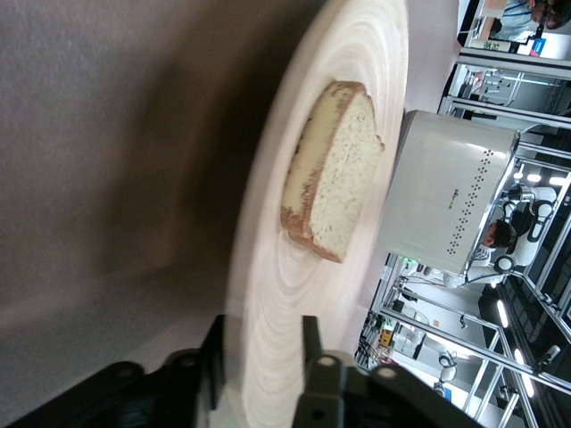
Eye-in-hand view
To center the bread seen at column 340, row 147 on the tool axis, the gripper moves 3.7 centimeters right and 9.7 centimeters up.
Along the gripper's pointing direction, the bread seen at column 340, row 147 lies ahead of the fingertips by 2.1 centimeters.
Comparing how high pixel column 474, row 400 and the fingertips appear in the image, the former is lower.
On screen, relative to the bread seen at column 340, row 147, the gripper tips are lower.
